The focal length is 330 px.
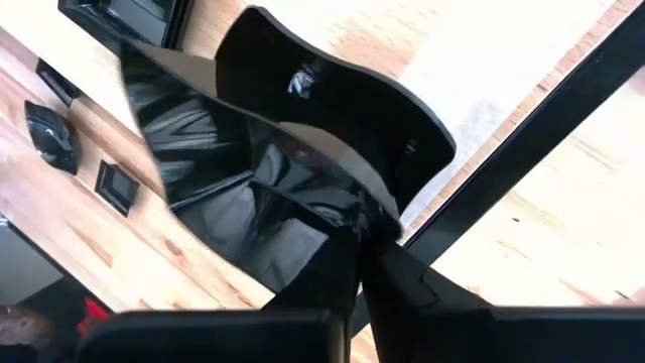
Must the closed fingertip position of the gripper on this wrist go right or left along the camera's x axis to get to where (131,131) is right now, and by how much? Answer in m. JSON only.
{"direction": "left", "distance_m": 0.257}

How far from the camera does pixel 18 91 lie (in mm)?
455

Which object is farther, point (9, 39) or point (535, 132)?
point (9, 39)

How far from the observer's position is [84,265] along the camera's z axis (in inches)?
22.25

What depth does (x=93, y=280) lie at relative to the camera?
0.573 m

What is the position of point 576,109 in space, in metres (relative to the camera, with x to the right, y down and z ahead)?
(0.069, -0.020, 0.089)

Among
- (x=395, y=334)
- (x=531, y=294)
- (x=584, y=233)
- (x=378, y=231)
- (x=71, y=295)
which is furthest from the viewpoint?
(x=71, y=295)

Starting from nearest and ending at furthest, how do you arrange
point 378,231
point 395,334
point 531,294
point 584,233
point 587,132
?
1. point 395,334
2. point 378,231
3. point 587,132
4. point 584,233
5. point 531,294

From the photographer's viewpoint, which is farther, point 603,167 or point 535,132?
point 603,167

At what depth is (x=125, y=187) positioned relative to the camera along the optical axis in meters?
0.437

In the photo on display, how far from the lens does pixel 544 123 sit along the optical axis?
9.3cm

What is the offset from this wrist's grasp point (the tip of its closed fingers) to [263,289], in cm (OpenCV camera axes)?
(-9.6, 12.5, 32.4)

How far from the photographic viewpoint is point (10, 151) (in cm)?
51.8

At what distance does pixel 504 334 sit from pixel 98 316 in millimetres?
764

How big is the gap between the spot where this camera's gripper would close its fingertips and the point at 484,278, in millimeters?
264

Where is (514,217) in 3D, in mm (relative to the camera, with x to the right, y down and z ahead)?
(164, 31, 285)

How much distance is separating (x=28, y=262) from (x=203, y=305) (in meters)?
0.425

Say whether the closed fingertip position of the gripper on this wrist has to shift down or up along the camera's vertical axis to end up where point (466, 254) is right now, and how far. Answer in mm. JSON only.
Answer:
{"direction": "down", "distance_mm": 52}

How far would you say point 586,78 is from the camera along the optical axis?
0.086 m

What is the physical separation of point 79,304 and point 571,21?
0.809 m

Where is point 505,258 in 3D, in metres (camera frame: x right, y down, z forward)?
(0.166, 0.072, 0.303)

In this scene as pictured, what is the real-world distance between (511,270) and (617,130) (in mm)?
145

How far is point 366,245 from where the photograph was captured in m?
0.091

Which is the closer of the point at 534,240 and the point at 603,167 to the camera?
the point at 603,167

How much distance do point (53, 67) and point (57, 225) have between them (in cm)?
28.8

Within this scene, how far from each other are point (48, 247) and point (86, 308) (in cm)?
13.2

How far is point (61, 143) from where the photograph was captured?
43.1 cm
